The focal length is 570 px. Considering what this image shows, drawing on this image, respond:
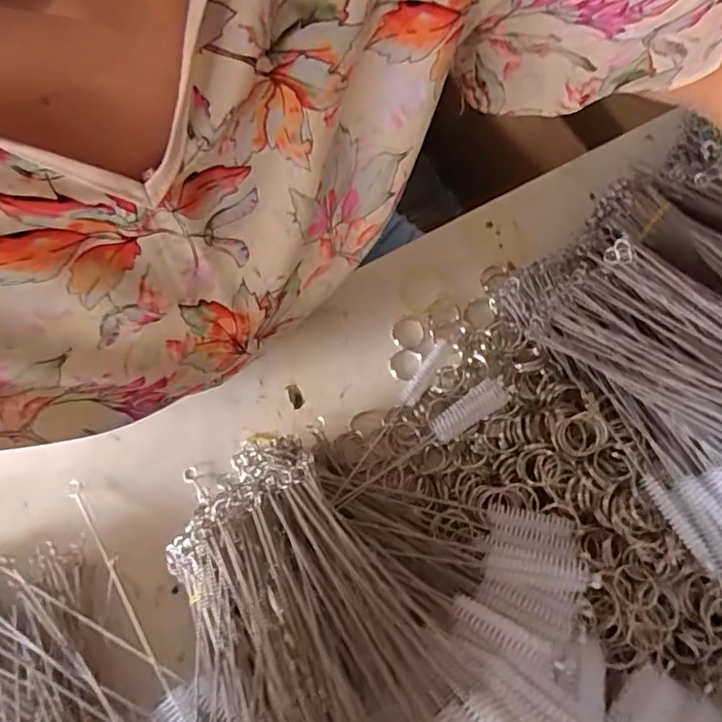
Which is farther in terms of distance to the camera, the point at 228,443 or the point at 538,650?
the point at 228,443

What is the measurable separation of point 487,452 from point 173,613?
22.5 cm

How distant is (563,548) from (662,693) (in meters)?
0.085

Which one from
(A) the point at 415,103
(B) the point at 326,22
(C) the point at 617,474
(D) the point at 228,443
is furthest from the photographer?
(D) the point at 228,443

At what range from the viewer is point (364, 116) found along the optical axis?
263 millimetres

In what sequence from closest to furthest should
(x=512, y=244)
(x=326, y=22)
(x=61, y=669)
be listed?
(x=326, y=22)
(x=61, y=669)
(x=512, y=244)

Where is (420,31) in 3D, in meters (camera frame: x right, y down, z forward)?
(0.024, -0.136, 0.234)

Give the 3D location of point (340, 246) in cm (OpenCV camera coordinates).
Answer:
(-1.1, -6.1, 30.2)

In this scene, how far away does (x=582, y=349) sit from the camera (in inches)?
14.96

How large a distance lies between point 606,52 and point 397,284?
0.662 feet

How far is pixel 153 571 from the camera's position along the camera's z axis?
1.193 feet

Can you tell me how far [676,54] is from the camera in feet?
0.900

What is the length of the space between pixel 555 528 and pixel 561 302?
0.503ft

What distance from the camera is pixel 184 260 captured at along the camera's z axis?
25.0 centimetres

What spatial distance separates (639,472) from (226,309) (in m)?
0.259

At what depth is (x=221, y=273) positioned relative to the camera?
0.267 metres

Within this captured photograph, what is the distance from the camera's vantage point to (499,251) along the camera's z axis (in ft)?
1.473

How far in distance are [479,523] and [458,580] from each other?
0.041 m

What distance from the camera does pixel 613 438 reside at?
0.356 metres

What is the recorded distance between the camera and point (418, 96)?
25.4 centimetres

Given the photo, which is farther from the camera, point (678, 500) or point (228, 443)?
point (228, 443)

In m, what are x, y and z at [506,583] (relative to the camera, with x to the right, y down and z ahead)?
(0.079, 0.121, 0.308)

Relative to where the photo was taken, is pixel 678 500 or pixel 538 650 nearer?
pixel 538 650
